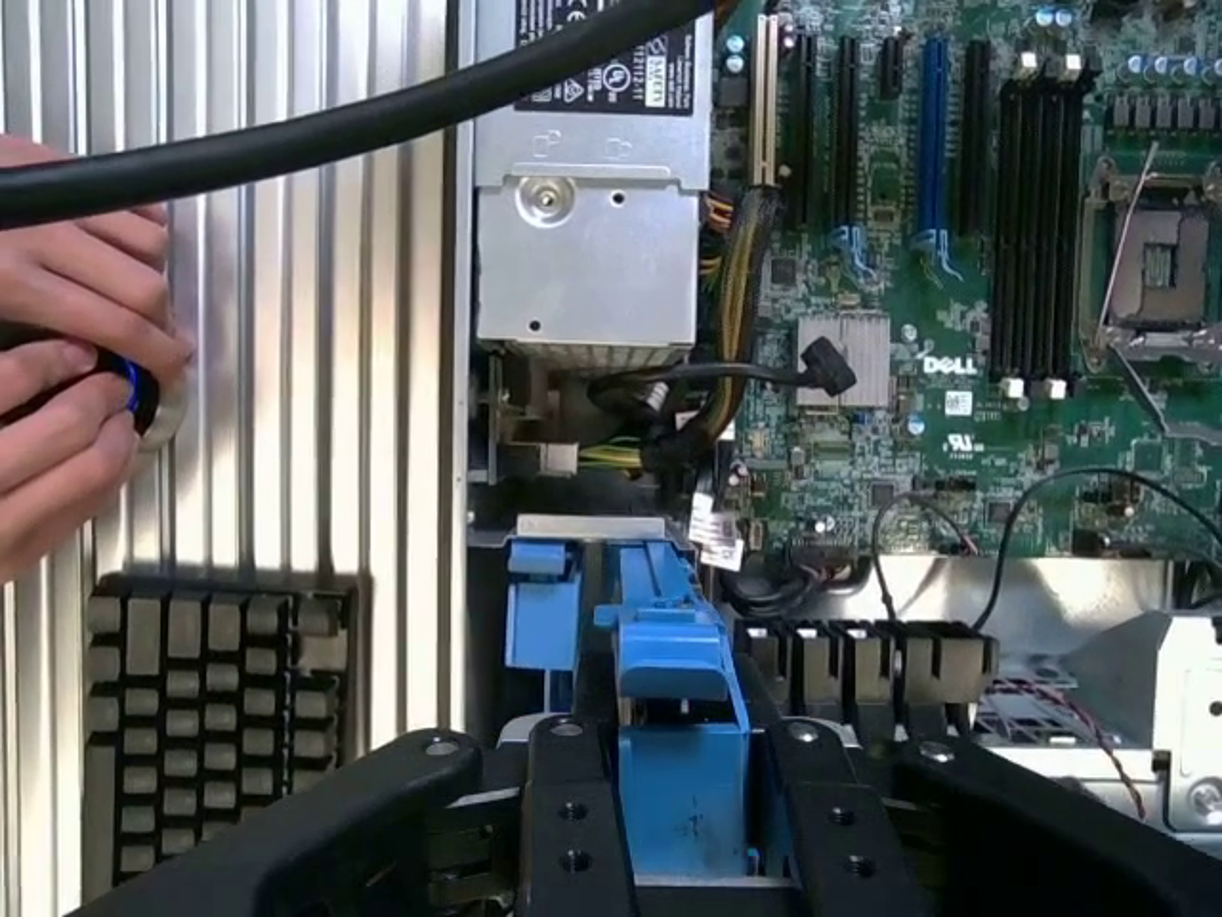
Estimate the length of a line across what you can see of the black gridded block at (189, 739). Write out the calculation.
True span ≈ 12.3 cm
Opposite edges: (88, 738), (348, 742)
Span in the image = √((348 − 88)² + (742 − 738)²) = 260 px
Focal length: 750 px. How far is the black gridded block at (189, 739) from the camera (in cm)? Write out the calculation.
Depth = focal length × true span ÷ span in the image = 750 × 12.3 ÷ 260 = 35.5 cm
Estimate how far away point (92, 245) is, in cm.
31.3
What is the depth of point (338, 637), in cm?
36.3
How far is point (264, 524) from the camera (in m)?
0.384
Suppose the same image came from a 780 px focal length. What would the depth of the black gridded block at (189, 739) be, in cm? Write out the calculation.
Depth = focal length × true span ÷ span in the image = 780 × 12.3 ÷ 260 = 36.9 cm
